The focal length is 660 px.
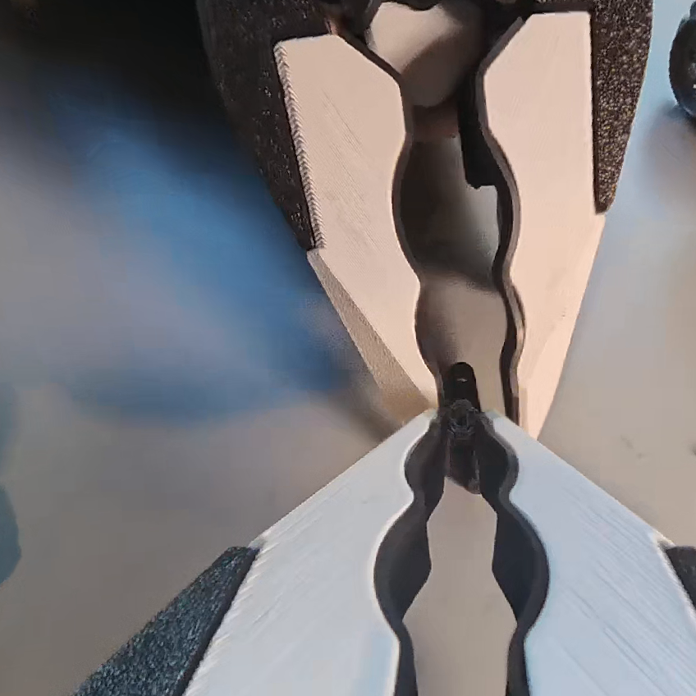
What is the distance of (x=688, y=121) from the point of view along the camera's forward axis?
0.247 m

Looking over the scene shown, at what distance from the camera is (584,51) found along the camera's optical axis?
15.3cm

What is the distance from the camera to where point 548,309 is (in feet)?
0.521

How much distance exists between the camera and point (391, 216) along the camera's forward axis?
159 mm

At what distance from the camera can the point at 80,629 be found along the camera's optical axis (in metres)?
0.181

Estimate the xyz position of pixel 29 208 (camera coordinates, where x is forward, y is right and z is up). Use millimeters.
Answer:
(263, -103, 42)

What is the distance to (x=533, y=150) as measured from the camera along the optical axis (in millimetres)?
155

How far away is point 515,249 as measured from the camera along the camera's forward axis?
0.158m

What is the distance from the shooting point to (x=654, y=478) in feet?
0.583

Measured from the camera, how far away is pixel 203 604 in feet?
0.279

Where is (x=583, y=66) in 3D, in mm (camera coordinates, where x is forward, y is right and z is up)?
(153, 53, 60)

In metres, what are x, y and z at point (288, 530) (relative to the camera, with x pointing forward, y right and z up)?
(0.098, -0.008, -0.028)
